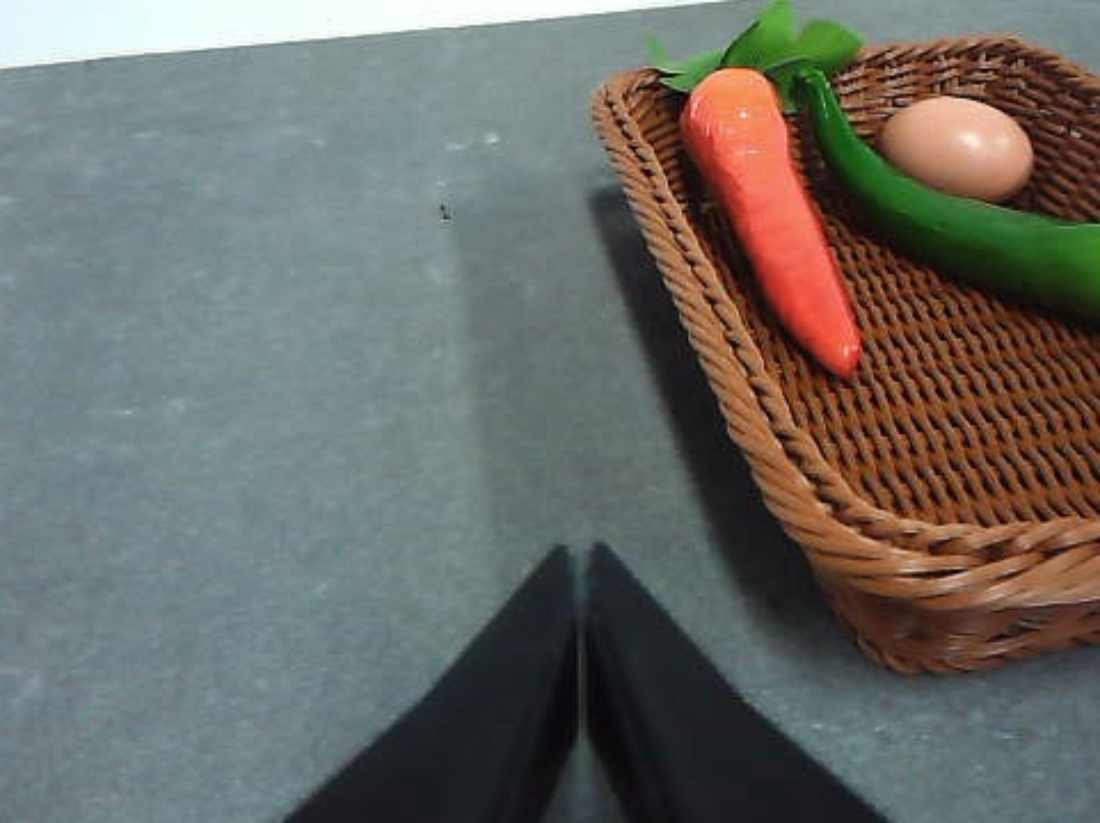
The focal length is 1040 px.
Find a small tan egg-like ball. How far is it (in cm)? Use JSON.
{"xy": [959, 145], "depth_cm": 40.9}
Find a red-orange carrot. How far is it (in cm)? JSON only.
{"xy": [735, 126], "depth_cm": 38.8}
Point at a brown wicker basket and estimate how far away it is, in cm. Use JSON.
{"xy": [1025, 483], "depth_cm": 29.5}
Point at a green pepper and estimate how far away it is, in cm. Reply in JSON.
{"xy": [1085, 270], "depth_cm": 33.5}
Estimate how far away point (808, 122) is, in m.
0.434
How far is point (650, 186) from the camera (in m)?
0.345
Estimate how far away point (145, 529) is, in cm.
31.2
